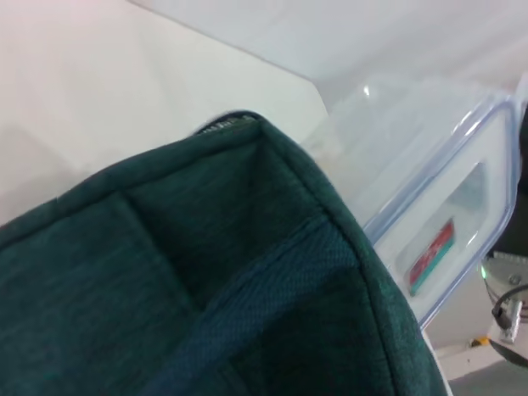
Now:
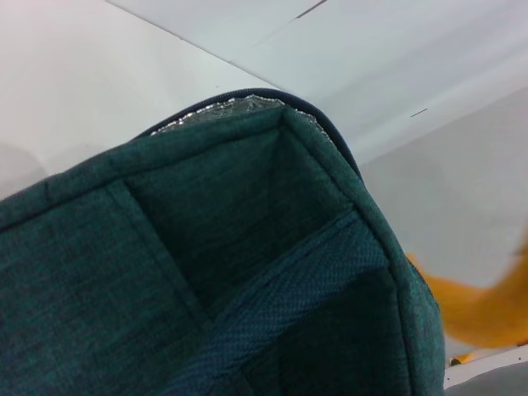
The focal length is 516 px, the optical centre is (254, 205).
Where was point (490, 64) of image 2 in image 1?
[509, 40]
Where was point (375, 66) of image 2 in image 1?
[387, 47]
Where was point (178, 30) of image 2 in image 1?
[182, 20]
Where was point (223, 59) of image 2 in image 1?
[230, 47]
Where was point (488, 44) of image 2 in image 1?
[506, 21]
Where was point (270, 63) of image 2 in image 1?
[278, 48]
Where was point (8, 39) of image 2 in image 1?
[8, 39]
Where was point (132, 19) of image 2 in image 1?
[135, 11]
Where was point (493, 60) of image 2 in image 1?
[512, 37]
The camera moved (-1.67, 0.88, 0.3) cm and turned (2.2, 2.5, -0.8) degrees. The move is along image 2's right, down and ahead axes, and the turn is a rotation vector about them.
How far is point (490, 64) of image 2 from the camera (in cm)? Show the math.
In image 1: (509, 40)
Lens distortion: small
Corrected for the turn = (509, 40) rotated by (-2.2, -2.5, 0.8) degrees = (481, 68)
Disparity in x = 481 - 490 = -9 px, too small to triangulate
Depth by eye ≈ 107.8 cm
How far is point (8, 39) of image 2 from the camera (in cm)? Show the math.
In image 1: (8, 39)
Lens distortion: small
Corrected for the turn = (8, 39) rotated by (-2.2, -2.5, 0.8) degrees = (-15, 54)
Disparity in x = -15 - 8 = -23 px
Pixels from centre = -15 - 254 = -269 px
Depth = (focal length * move right - pixels from centre * move ahead) / disparity = (516 * (-1.67) - (-269) * 0.3) / (-23) = (-861.72 - (-80.7)) / (-23) = -781.02 / (-23) = 34.0 cm
